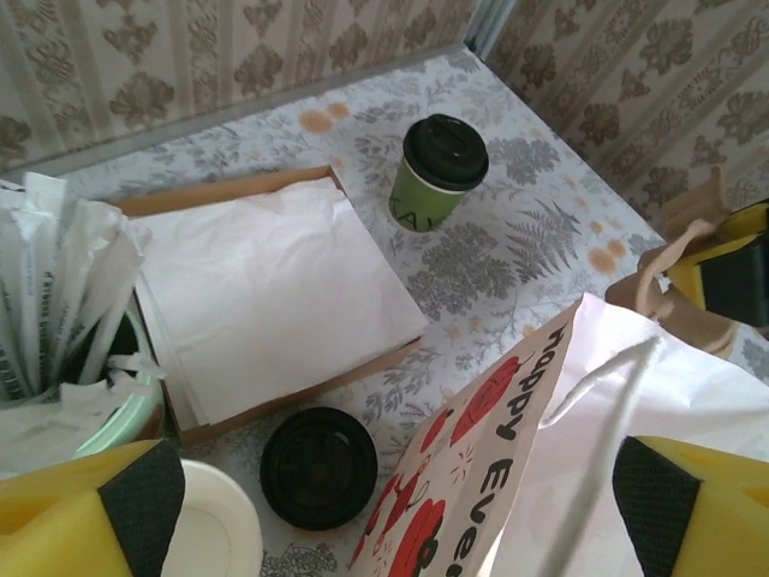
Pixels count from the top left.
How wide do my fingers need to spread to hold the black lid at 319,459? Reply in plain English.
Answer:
The black lid at 319,459 has a width of 3.5 inches.
